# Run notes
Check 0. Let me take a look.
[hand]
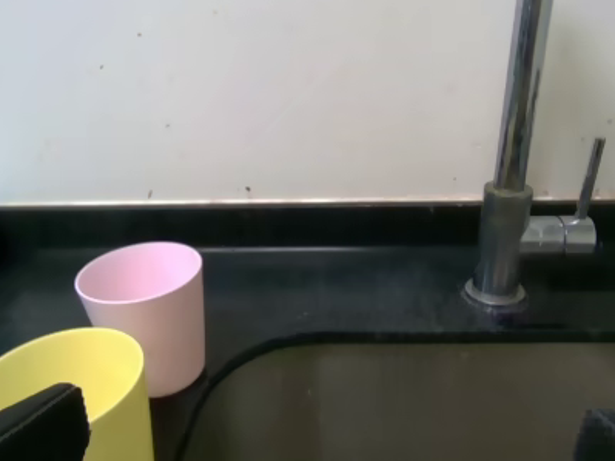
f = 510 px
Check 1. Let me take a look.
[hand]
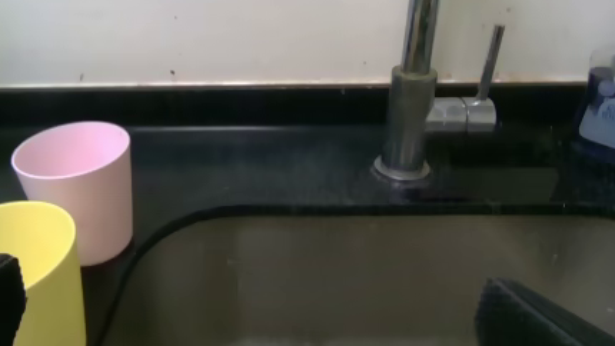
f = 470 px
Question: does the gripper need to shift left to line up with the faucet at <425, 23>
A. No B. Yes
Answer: A. No

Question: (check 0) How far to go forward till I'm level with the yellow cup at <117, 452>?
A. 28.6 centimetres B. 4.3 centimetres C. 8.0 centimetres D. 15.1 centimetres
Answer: C. 8.0 centimetres

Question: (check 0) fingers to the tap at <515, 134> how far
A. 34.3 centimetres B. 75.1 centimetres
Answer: A. 34.3 centimetres

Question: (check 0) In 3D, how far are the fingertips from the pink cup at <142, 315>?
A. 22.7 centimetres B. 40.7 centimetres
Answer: A. 22.7 centimetres

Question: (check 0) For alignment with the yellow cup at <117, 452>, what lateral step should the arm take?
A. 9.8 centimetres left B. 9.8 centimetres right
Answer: A. 9.8 centimetres left

